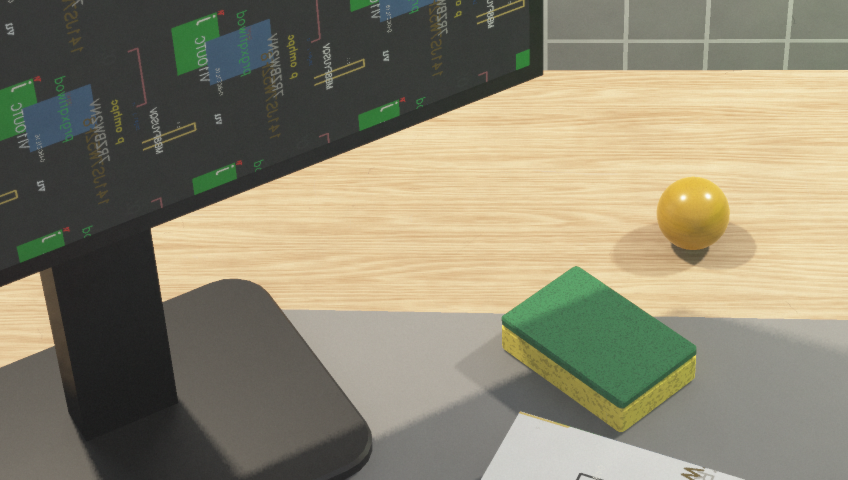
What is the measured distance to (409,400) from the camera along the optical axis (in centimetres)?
128.1

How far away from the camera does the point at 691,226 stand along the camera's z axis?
52.59 inches

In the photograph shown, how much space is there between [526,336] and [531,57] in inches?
6.17

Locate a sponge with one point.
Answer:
(599, 348)

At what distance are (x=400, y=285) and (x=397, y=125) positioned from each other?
160 mm

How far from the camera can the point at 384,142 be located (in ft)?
4.745

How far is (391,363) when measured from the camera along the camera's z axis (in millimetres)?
1303

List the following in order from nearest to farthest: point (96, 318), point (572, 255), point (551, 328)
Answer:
point (96, 318)
point (551, 328)
point (572, 255)

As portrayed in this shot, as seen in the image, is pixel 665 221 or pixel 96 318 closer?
pixel 96 318

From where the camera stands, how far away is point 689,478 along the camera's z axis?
1.184 metres

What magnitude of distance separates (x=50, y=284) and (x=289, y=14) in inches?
7.47

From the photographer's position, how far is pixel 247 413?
1265mm

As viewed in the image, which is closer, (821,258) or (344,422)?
(344,422)

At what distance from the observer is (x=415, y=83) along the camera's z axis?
1204mm

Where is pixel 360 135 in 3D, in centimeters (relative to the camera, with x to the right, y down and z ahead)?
(-3.3, -5.5, 120.7)

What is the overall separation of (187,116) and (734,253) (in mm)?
379

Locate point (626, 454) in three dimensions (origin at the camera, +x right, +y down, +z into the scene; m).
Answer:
(0.105, 0.111, 1.198)

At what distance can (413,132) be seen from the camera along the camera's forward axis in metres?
1.452
